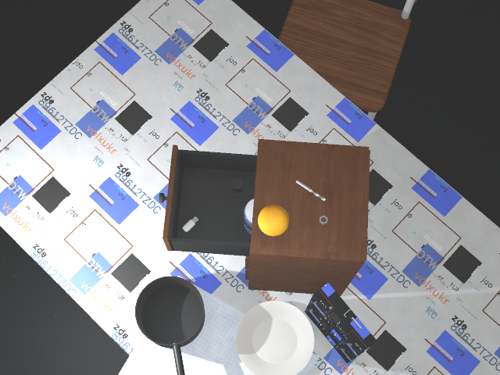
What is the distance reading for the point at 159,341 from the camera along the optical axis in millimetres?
2378

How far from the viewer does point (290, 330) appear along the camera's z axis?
2391 millimetres

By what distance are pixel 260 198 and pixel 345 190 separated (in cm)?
21.4

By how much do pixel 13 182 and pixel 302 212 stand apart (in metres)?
1.043

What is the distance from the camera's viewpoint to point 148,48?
2666 millimetres

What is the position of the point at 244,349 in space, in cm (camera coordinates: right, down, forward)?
(-1.7, 48.1, 236.2)

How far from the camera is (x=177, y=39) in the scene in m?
2.677

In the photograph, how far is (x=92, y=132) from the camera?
2577 millimetres

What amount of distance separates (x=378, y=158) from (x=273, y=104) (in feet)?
1.264

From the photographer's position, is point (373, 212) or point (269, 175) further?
point (373, 212)

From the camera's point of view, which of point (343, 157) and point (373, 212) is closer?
point (343, 157)

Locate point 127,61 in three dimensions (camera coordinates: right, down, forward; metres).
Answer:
(-0.407, -0.420, 2.652)

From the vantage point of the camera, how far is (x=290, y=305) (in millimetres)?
2394

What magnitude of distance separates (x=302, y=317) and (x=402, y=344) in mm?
310

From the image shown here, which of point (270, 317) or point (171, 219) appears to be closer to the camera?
point (171, 219)

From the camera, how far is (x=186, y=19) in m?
2.698

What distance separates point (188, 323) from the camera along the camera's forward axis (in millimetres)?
2394
